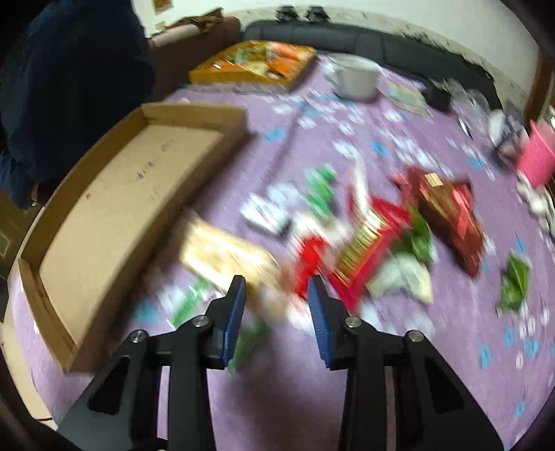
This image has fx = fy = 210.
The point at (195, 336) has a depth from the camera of 6.8 centimetres.
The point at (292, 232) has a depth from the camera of 16.0 centimetres.
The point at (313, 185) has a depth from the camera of 16.8 centimetres.
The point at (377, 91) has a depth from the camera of 28.2 centimetres.
